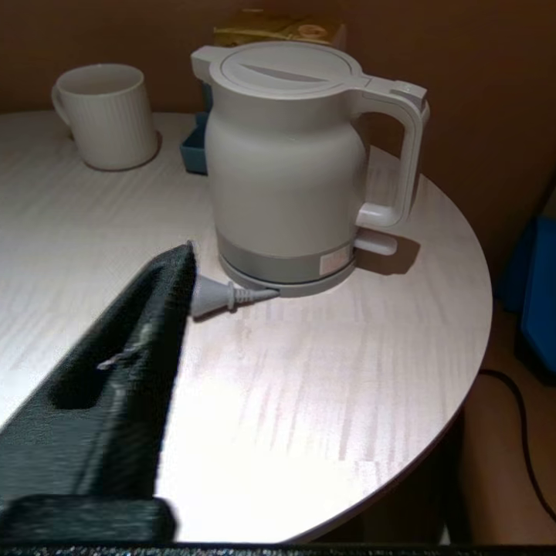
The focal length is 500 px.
After a horizontal flip of the image, would the angular handle located at (389,97) sit on the left side of the kettle located at (293,89)?
[A] no
[B] yes
-> B
If they were exactly equal in size, which would fill less of the frame: the cup located at (118,145) or the kettle located at (293,89)?
[A] the cup
[B] the kettle
-> A
After a horizontal mirror of the image, is the cup located at (118,145) found to the left or right of the angular handle located at (389,97)?
[A] right
[B] left
-> A
In a depth visualization where nearer surfaces are drawn brighter, which would appear brighter, the cup located at (118,145) or the angular handle located at (389,97)?
[A] the angular handle
[B] the cup
-> A
Is pulling the kettle located at (293,89) to the right in the photo a way to move it away from the cup located at (118,145)?
[A] yes
[B] no
-> A
